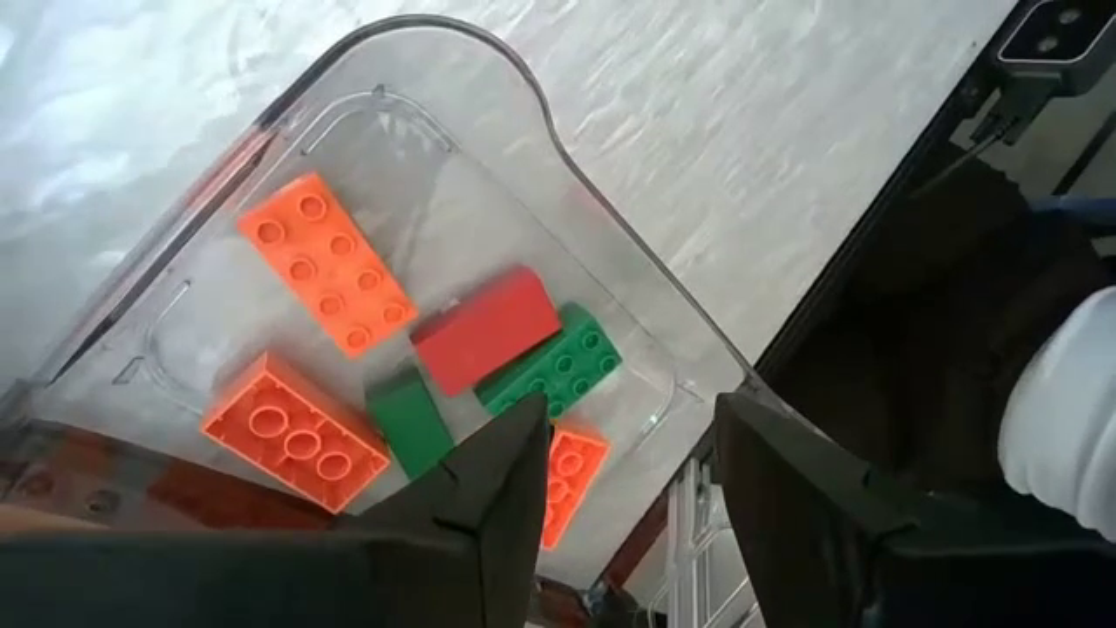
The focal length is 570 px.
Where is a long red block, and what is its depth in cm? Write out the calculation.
Pixel: (506, 320)
Opposite edges: (427, 367), (545, 293)
Span in the image = √((545 - 427)² + (367 - 293)²) = 139 px
Actual span ≈ 5.9 cm
Depth = focal length × actual span / span in the image = 570 × 5.9 / 139 = 24.2 cm
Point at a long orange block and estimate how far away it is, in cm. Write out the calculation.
Pixel: (304, 234)
Opposite edges: (274, 196), (382, 340)
Span in the image = √((382 - 274)² + (340 - 196)²) = 180 px
Actual span ≈ 6.2 cm
Depth = focal length × actual span / span in the image = 570 × 6.2 / 180 = 19.6 cm
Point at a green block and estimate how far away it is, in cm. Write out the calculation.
Pixel: (401, 407)
Opposite edges: (384, 436), (436, 411)
Span in the image = √((436 - 384)² + (436 - 411)²) = 58 px
Actual span ≈ 2.4 cm
Depth = focal length × actual span / span in the image = 570 × 2.4 / 58 = 23.6 cm
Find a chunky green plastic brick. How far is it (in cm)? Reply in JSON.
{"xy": [564, 367], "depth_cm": 25.8}
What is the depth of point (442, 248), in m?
0.24
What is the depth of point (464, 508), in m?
0.06
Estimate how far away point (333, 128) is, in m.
0.21
